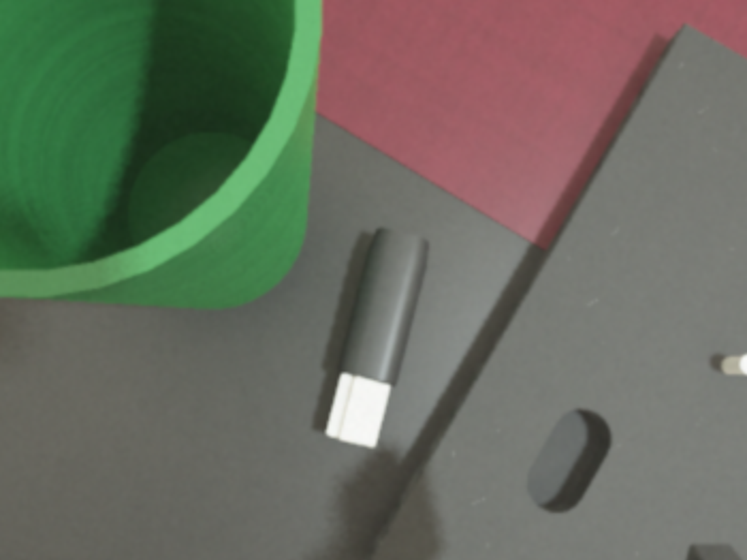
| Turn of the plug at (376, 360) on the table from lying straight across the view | 76° |
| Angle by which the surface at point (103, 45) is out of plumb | 6° |
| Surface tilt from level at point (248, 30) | 84° |
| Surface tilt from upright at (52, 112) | 6° |
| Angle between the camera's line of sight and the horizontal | 81° |
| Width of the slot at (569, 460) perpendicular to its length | 14 millimeters |
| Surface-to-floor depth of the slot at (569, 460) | 9 millimeters |
